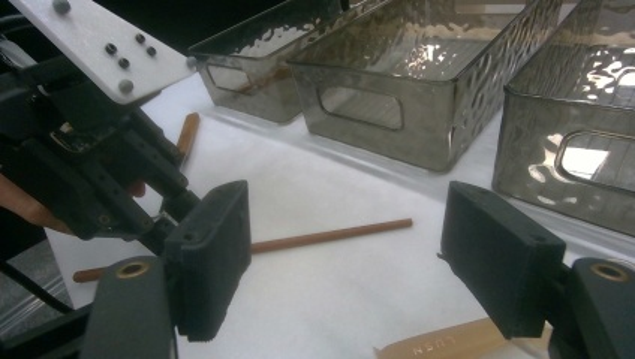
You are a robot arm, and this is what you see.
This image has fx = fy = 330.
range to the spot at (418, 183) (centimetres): 25
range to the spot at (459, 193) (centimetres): 9
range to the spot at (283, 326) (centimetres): 19
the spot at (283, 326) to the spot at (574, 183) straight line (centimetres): 18
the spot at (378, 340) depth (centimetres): 17
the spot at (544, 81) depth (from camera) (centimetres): 23
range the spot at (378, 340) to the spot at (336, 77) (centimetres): 19
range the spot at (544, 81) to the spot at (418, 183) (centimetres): 11
